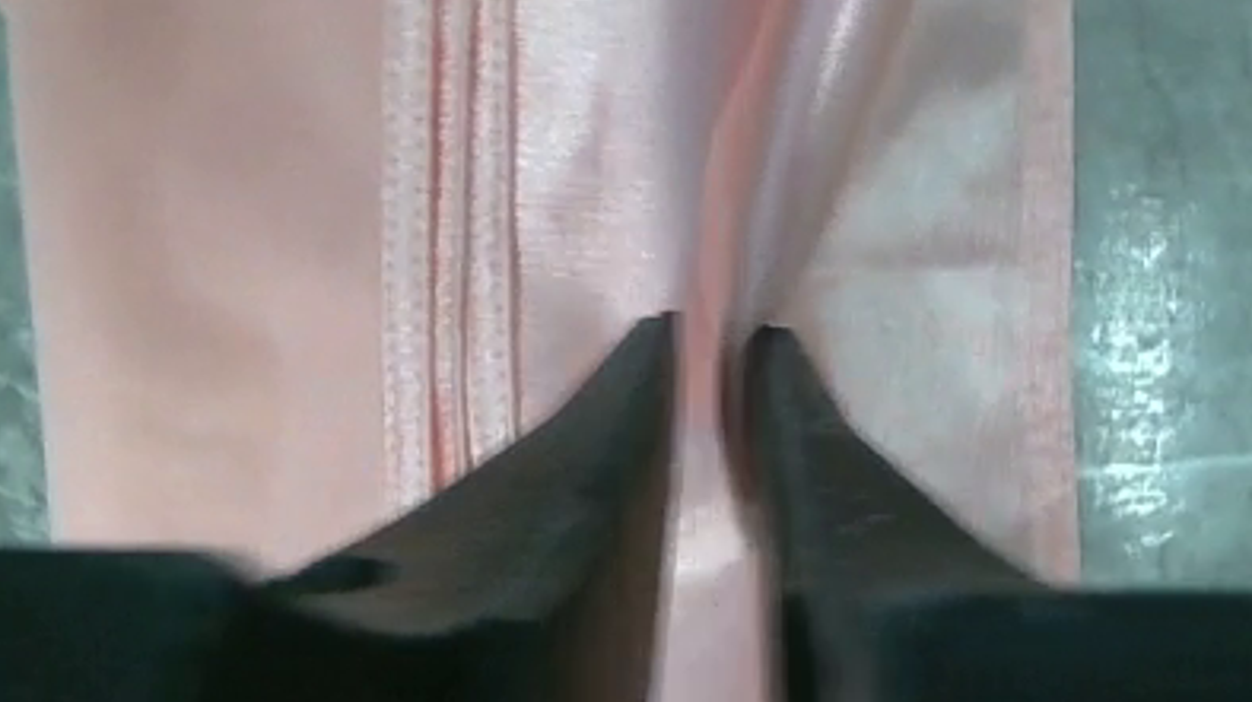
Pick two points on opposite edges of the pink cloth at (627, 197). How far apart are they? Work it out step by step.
Physical span ≈ 16.9 cm
Endpoints: (28, 205), (1070, 192)
Span in pixels = √((1070 - 28)² + (205 - 192)²) = 1042 px
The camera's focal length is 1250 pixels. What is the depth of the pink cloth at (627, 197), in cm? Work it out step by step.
Depth = focal length × physical span / span in pixels = 1250 × 16.9 / 1042 = 20.3 cm
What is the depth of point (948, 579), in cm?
7.6
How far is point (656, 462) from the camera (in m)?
0.123
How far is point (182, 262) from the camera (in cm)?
19.7
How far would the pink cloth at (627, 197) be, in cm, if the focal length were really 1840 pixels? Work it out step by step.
Depth = focal length × physical span / span in pixels = 1840 × 16.9 / 1042 = 29.8 cm
